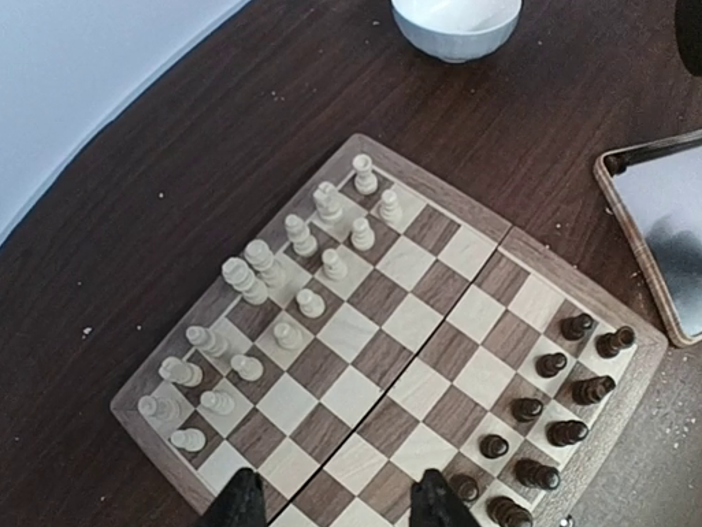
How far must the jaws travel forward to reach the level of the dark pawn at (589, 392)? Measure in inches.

5

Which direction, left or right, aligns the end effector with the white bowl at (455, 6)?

right

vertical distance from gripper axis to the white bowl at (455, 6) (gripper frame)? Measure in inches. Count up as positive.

6

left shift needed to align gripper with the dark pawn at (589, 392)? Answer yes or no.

no

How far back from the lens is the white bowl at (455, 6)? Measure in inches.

16

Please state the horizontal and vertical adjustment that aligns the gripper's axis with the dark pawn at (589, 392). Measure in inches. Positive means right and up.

(6, -3)

